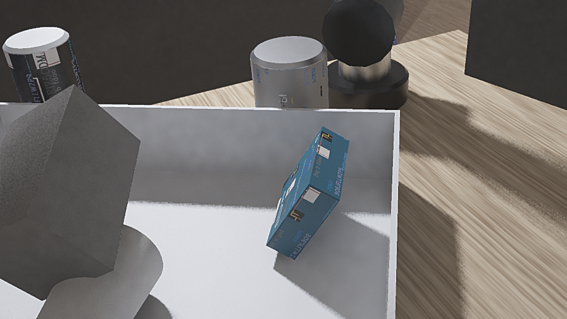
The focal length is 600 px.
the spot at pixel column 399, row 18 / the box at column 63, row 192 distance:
416 millimetres
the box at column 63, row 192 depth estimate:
373 millimetres
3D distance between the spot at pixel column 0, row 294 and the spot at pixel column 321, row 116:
303 millimetres
